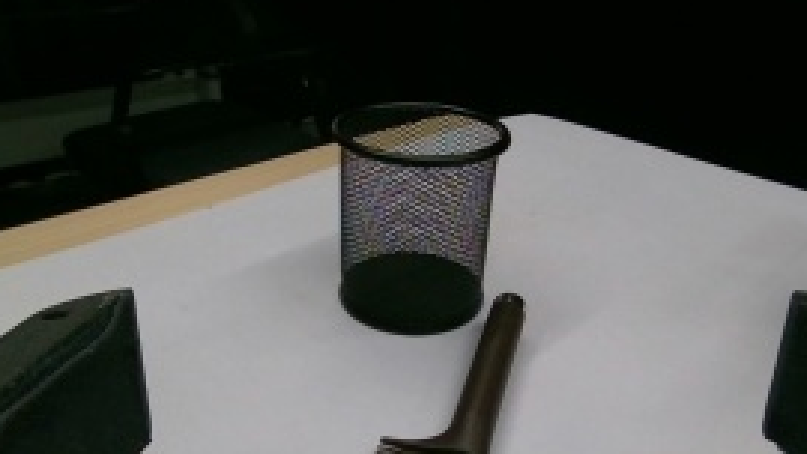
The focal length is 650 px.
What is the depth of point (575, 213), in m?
0.49
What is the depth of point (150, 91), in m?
1.54
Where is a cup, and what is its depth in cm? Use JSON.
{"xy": [434, 207], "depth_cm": 31.0}
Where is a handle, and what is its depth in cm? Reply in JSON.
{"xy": [470, 431], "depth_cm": 26.8}
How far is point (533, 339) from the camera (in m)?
0.35
